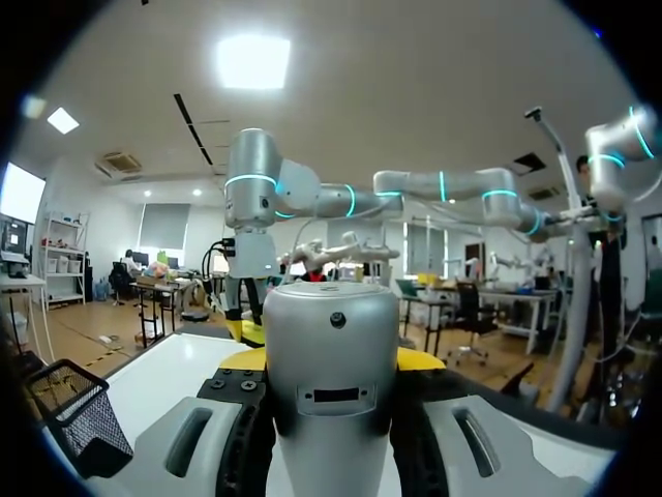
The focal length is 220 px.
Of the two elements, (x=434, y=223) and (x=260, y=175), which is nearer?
(x=260, y=175)

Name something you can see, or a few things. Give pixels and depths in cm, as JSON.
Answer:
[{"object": "probe", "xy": [331, 362], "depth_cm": 6.6}]

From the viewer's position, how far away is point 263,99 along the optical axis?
174.7cm

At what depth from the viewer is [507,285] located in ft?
10.751

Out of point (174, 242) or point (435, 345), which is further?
point (174, 242)

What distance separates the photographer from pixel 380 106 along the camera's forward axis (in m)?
1.857

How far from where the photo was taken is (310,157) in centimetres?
308.2

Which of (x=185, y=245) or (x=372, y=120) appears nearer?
(x=372, y=120)

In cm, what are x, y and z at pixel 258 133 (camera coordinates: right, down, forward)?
(-14.7, -23.3, 34.9)

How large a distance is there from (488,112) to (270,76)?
2.203m

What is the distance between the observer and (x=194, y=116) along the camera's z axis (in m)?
1.766

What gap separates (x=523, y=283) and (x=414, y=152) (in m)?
3.171

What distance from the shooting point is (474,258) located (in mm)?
4758

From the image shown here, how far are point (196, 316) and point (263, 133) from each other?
2358mm

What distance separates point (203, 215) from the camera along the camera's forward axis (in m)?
4.318

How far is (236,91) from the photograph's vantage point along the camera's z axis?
1.547 m

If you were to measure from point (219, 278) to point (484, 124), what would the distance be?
5.232 m

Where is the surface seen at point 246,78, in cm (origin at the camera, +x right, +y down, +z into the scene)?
(-78.6, -156.5, 132.7)
